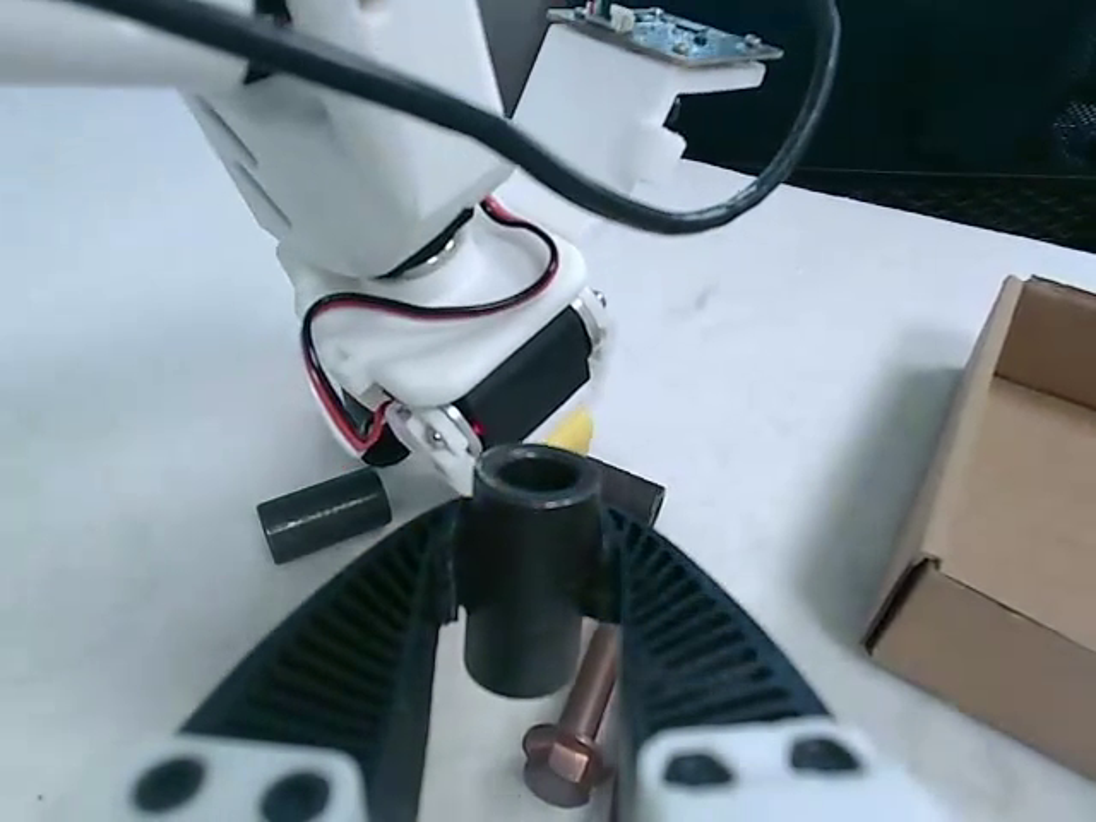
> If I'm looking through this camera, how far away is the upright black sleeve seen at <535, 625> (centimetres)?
It's about 11.1 centimetres away.
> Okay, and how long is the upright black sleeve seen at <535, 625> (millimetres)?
About 39 millimetres, I think.
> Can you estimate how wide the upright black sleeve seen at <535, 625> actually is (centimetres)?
My estimate is 2.2 centimetres.
